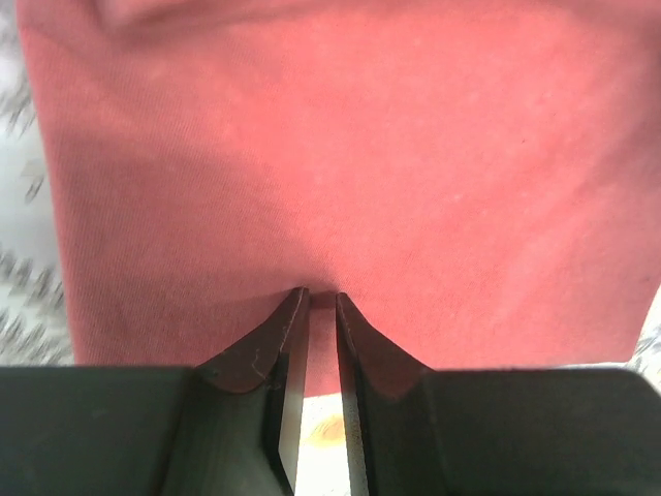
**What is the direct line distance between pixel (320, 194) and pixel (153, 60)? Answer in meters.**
0.060 meters

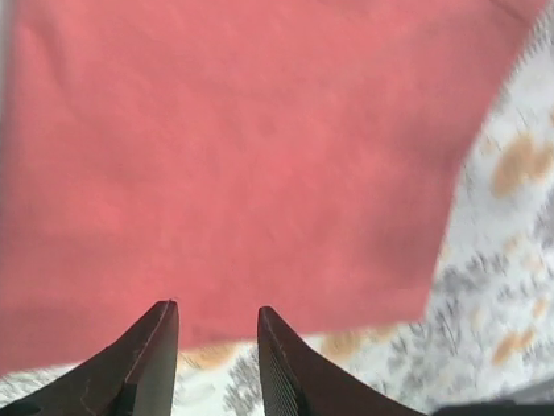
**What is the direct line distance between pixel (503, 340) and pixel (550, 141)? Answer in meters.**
0.203 meters

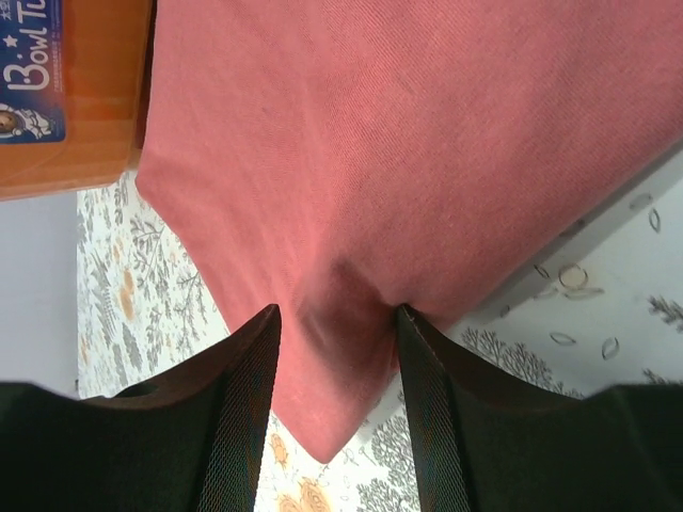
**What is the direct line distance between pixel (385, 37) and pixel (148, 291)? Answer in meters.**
0.353 meters

